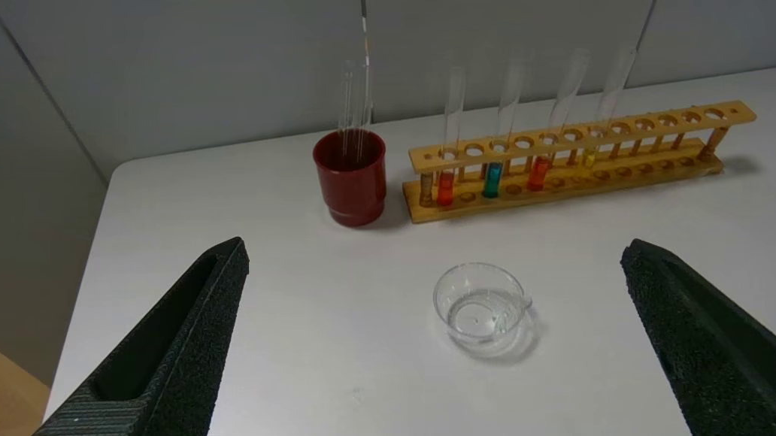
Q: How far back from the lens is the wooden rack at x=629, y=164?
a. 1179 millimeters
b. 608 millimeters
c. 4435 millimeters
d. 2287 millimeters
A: b. 608 millimeters
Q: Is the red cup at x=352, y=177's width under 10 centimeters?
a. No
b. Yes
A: b. Yes
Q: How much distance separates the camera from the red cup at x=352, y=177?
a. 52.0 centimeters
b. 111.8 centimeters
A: a. 52.0 centimeters
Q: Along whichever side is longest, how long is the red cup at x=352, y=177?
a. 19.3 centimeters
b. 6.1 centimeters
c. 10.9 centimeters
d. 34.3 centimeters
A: c. 10.9 centimeters
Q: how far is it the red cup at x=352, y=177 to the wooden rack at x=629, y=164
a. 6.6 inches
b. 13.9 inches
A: b. 13.9 inches
